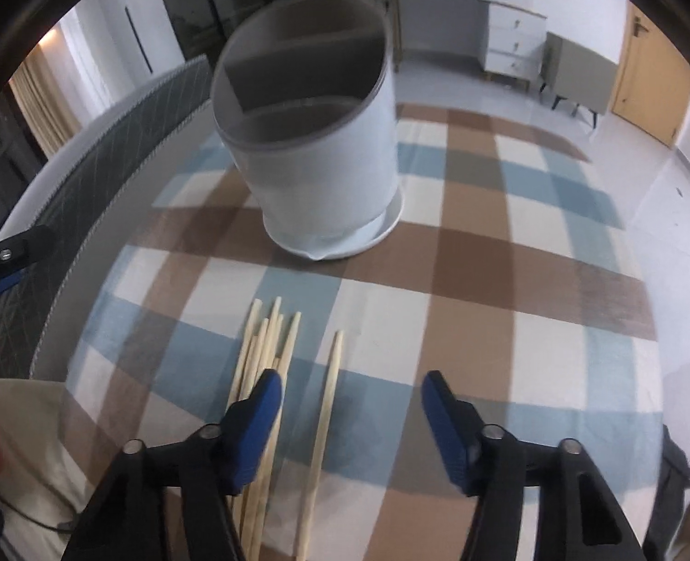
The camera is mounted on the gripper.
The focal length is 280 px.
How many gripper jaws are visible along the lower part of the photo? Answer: Two gripper jaws are visible.
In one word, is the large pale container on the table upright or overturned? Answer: Upright.
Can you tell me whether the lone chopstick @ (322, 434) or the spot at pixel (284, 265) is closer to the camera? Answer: the lone chopstick @ (322, 434)
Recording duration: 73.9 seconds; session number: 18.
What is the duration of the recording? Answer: The duration of the recording is 73.9 seconds.
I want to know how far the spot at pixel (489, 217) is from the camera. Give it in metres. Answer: approximately 0.220 meters
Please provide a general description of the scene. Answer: A tall, pale container with an open top stands on a table covered in a brown, blue and cream checked pattern. Several thin, light-coloured sticks lie in front of it, most of them grouped together and one set apart. Dark gripper jaws are visible in the foreground, and a grey quilted piece of furniture, a pale floor and a wooden door can be seen around the table.
